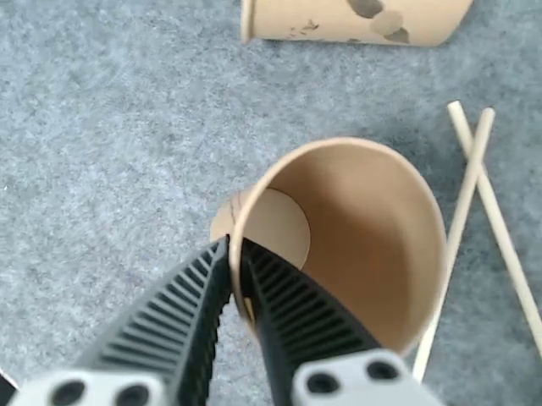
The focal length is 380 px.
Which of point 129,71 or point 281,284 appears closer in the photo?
point 281,284

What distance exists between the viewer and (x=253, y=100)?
196 mm

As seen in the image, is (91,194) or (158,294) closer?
(158,294)

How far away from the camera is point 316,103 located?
0.196 m

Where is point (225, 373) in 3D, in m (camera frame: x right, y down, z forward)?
(-0.020, 0.095, 0.210)

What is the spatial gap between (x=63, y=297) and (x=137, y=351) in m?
0.151

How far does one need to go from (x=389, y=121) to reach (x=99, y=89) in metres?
0.145

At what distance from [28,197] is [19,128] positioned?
0.114ft

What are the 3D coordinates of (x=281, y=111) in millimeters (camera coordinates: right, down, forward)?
(9, -45, 195)

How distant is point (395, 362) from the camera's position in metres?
0.076

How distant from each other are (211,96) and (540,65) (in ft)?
0.555

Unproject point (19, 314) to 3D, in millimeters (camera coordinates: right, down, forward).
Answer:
(-133, 63, 210)

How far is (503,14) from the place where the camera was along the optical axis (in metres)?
0.195

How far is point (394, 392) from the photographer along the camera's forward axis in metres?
0.069

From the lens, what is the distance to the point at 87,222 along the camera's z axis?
0.667 feet

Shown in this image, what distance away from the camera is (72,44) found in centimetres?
18.5

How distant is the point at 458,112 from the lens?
0.608 feet

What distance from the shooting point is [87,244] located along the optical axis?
0.206 m

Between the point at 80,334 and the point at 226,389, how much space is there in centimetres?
8.6

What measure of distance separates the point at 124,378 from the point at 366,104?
0.553 feet

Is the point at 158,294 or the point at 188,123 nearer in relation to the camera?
the point at 158,294
